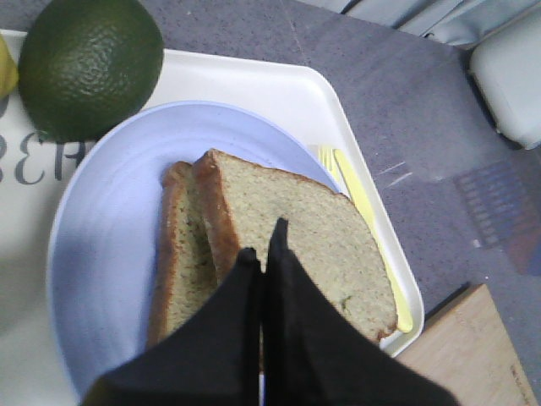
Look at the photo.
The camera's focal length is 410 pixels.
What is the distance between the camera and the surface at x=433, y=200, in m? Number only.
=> 0.505
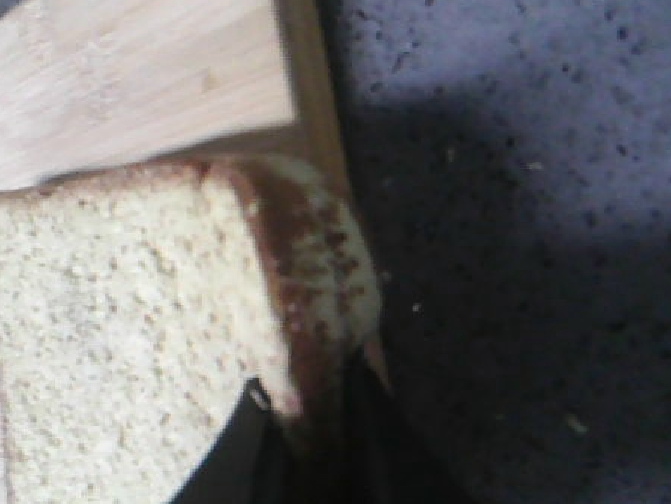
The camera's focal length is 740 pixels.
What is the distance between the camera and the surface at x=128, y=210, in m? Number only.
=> 0.141
